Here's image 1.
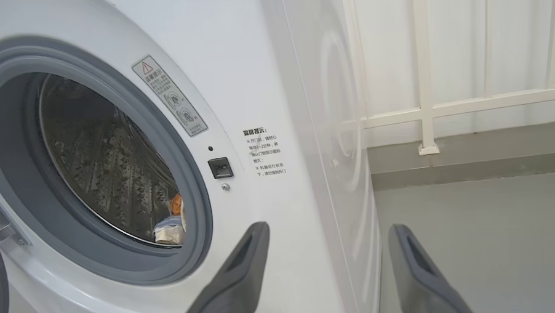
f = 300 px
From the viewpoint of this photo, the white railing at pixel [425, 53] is 84.7 cm away.
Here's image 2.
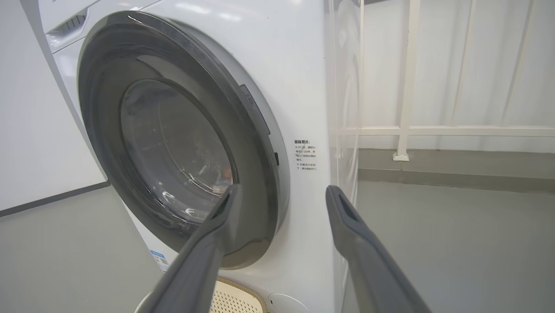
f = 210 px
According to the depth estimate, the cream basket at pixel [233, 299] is 49.9 cm from the camera.
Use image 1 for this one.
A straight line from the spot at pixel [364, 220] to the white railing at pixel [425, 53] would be 59.8 cm long.
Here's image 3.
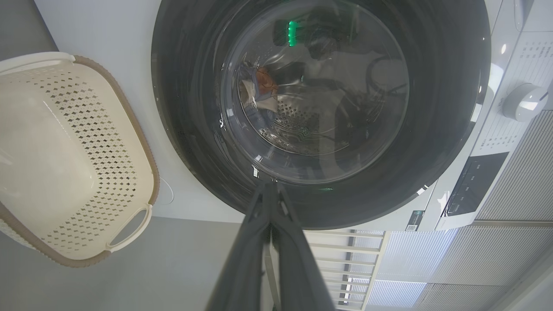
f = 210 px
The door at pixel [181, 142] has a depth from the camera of 34.7 cm.
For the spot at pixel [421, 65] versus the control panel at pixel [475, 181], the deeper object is the control panel at pixel [475, 181].
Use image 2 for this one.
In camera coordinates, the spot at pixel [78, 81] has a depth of 36.2 cm.
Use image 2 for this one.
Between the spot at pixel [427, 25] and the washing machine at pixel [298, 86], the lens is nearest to the washing machine at pixel [298, 86].
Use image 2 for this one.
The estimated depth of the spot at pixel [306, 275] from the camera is 39.6 cm.
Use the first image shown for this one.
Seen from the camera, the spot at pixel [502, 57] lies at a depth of 82.3 cm.
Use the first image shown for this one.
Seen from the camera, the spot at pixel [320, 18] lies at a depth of 37.7 cm.
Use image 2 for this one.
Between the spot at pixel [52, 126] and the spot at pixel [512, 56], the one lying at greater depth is the spot at pixel [52, 126].
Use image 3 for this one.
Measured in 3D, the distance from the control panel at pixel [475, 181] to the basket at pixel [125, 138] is 64.7 cm.
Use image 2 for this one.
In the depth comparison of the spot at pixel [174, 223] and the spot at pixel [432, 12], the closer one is the spot at pixel [174, 223].
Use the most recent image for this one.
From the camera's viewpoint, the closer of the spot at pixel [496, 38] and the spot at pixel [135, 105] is the spot at pixel [496, 38].
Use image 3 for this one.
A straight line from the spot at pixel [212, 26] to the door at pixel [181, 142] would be 18.2 cm long.
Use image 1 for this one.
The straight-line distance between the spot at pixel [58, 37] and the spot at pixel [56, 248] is 30.9 cm.
